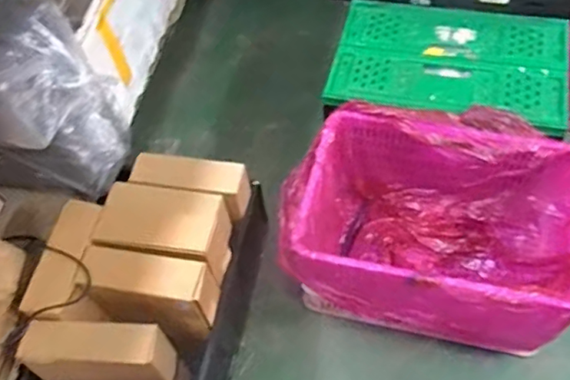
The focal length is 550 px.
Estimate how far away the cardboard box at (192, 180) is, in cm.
131.3
